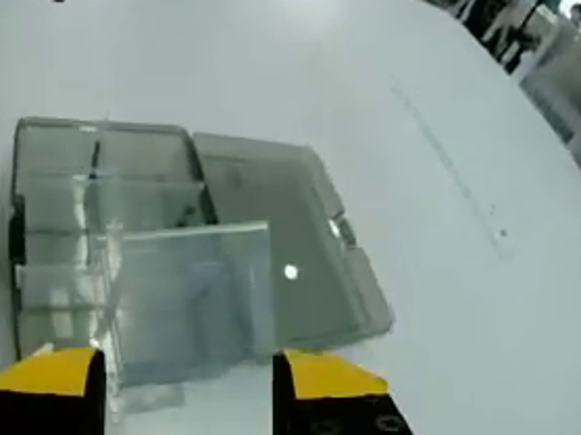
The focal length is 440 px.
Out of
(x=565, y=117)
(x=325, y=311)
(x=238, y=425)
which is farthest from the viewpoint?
(x=565, y=117)

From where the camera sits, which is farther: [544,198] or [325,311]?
[544,198]

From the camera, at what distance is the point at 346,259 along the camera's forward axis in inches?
12.56

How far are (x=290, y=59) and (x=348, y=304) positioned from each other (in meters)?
0.340

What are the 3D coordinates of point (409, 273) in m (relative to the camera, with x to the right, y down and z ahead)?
(0.108, 0.052, 0.385)

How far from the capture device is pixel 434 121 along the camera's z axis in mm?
602

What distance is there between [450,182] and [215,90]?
30.4cm

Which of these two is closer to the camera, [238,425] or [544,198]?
[238,425]

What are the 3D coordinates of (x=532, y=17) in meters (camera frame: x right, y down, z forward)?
(2.269, -1.627, 3.227)

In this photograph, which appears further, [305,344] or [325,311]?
[325,311]

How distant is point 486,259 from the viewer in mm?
461

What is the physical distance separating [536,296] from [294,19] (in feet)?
1.648

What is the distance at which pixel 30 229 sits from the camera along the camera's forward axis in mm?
197

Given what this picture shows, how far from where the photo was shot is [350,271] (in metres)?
0.314

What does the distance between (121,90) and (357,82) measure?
32.4 cm

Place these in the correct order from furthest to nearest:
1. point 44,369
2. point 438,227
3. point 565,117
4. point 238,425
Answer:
point 565,117 → point 438,227 → point 238,425 → point 44,369

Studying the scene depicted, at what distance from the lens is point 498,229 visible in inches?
20.18

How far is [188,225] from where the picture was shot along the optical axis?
280 mm

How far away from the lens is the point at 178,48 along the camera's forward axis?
0.428 metres

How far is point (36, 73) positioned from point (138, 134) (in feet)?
0.457

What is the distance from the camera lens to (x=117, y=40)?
391mm

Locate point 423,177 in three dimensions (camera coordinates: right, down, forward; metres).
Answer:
(0.155, -0.041, 0.492)

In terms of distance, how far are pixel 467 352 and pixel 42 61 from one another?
46.2cm
